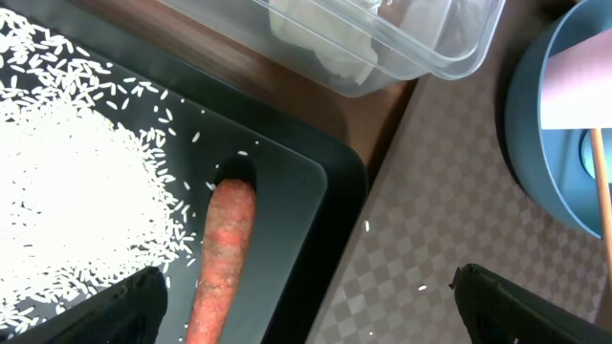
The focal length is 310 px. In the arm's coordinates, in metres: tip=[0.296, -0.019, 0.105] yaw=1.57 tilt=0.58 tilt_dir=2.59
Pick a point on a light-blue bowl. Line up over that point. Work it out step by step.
Light-blue bowl: pixel (553, 192)
Going straight down, the gripper lands at: (255, 233)
Error right in the image ≈ 0.211 m
Error up in the image ≈ 0.025 m
Image right, in the arm's axes = (cos(yaw), sin(yaw)) = (cos(1.57), sin(1.57)) = (0.001, 1.000)
Image up, in the arm's axes = (-sin(yaw), cos(yaw)) = (-1.000, 0.001)
Move = error right × image right + error up × image up = 0.211 × (0.001, 1.000) + 0.025 × (-1.000, 0.001) = (-0.025, 0.211) m
Target = tip + move = (0.296, -0.019) + (-0.025, 0.211) = (0.271, 0.192) m
Length of the move = √((-0.025)² + 0.211²) = 0.212 m
Lined up already (within 0.02 m)? 0.212 ≥ 0.02, so no
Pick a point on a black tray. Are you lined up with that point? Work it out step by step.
Black tray: pixel (307, 170)
Going straight down, the gripper lands at: (255, 233)
Error right in the image ≈ 0.038 m
Error up in the image ≈ 0.039 m
Image right, in the arm's axes = (cos(yaw), sin(yaw)) = (cos(1.57), sin(1.57)) = (0.001, 1.000)
Image up, in the arm's axes = (-sin(yaw), cos(yaw)) = (-1.000, 0.001)
Move = error right × image right + error up × image up = 0.038 × (0.001, 1.000) + 0.039 × (-1.000, 0.001) = (-0.039, 0.038) m
Target = tip + move = (0.296, -0.019) + (-0.039, 0.038) = (0.257, 0.019) m
Length of the move = √((-0.039)² + 0.038²) = 0.054 m
Lined up (within 0.02 m)? 0.054 ≥ 0.02, so no
